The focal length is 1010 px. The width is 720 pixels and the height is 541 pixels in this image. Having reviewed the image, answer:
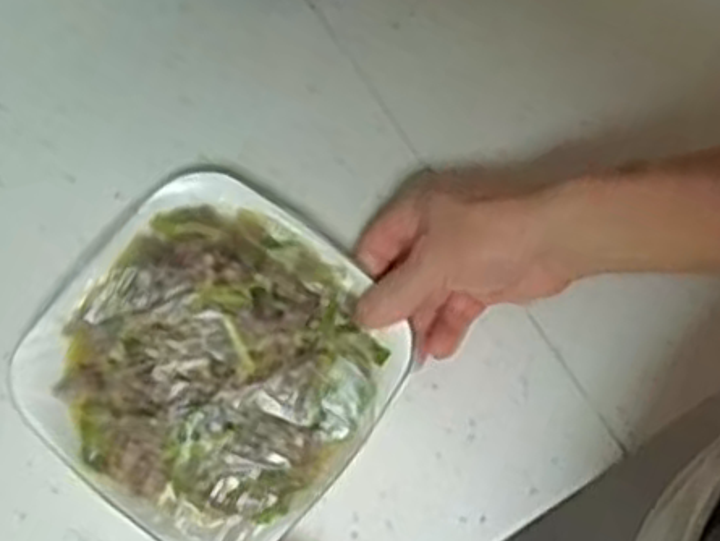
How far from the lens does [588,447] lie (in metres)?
0.589

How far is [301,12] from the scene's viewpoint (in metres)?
0.660

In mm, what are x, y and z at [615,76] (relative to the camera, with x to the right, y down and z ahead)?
(170, -128, 665)

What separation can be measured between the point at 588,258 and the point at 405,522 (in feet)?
0.608

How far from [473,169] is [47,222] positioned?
0.880 feet

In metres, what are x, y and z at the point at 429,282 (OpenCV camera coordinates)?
(0.037, 0.006, 0.541)

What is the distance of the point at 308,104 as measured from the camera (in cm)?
64.9

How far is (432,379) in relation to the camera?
0.601m

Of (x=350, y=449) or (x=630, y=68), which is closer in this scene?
(x=350, y=449)

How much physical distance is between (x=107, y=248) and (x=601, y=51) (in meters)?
0.347

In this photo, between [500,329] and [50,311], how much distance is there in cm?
26.2

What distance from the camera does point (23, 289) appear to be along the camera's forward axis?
0.616 meters

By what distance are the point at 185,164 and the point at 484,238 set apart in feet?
0.708

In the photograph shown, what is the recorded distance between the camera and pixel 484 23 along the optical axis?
0.666m

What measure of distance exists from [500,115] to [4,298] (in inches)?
13.01

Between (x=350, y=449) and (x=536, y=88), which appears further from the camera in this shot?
(x=536, y=88)

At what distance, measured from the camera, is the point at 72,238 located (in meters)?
0.624

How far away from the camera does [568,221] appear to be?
1.628 ft

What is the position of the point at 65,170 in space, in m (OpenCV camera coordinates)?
(-0.186, -0.063, 0.637)

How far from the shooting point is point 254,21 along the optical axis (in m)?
0.658
